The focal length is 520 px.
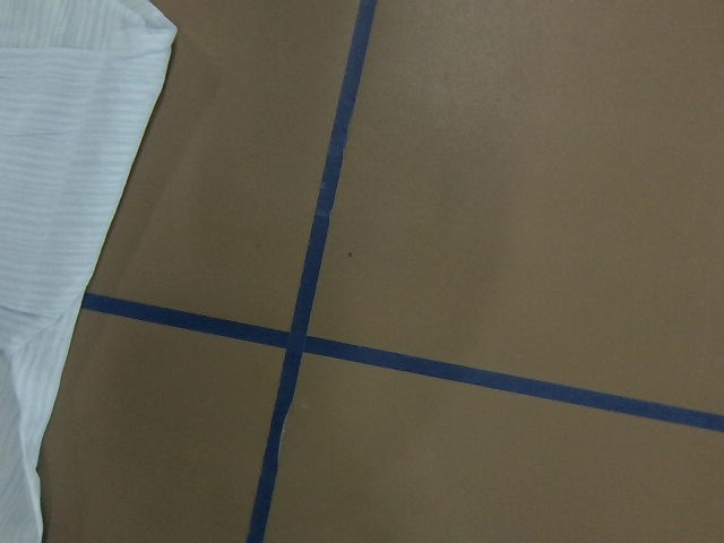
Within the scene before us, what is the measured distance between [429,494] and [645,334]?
162mm

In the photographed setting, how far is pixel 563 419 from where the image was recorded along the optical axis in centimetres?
31.3

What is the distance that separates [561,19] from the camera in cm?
32.1

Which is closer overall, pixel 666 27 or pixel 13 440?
pixel 13 440

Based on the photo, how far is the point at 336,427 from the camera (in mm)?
309

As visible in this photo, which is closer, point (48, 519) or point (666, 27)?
point (48, 519)

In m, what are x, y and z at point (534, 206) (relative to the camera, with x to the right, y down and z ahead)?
(0.103, -0.038, 0.316)

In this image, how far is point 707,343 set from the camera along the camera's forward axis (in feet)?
1.038

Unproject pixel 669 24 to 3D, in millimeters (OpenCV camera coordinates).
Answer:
(189, -152, 322)

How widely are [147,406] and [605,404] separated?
0.272m

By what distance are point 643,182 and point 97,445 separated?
1.182 ft

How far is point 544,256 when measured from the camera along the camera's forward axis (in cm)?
31.5

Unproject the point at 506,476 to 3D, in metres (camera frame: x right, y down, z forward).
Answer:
(0.085, 0.123, 0.311)

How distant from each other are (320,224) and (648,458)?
243 mm

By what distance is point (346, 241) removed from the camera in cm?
31.3

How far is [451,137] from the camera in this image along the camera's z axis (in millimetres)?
317

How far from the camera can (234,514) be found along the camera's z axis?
12.00 inches

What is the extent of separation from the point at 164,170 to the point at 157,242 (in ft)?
0.142

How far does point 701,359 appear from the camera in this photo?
1.037 feet

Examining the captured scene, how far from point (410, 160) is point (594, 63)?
128 millimetres
